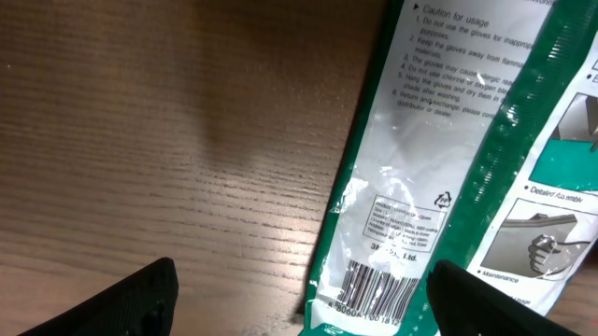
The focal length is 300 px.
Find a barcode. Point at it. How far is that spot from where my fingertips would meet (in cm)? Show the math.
Where the fingertips would meet: at (297, 275), depth ~ 9.5 cm
Barcode: at (377, 294), depth ~ 15.2 cm
Forward = object depth - fingertip depth = 15.2 - 9.5 = 5.7 cm
Right of the fingertips ~ 3.9 cm
Down from the fingertips ~ 2.9 cm
Distance = sqrt(forward**2 + right**2 + down**2) = sqrt(5.7**2 + 3.9**2 + 2.9**2) = 7.5 cm
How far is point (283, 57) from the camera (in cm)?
12.4
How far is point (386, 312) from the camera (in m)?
0.154
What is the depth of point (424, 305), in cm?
15.2
